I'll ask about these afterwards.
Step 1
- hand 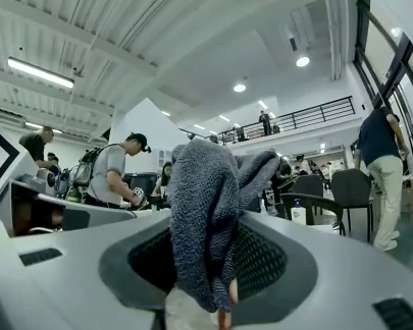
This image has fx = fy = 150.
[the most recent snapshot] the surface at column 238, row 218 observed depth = 90 millimetres
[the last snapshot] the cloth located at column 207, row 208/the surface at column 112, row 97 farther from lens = the surface at column 112, row 97
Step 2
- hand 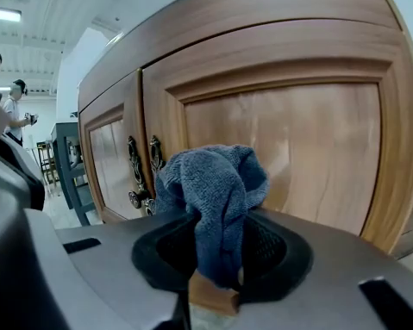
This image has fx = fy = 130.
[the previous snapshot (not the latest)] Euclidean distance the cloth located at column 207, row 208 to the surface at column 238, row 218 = 24 millimetres
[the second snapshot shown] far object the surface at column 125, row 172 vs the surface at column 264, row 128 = the surface at column 125, row 172
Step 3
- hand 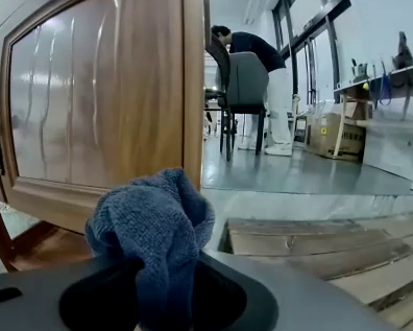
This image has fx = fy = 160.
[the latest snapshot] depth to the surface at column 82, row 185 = 113 millimetres
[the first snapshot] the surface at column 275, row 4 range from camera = 898 millimetres
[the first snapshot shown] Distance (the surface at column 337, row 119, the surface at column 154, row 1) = 6724 millimetres
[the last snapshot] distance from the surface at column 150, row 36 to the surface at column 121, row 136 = 70 millimetres
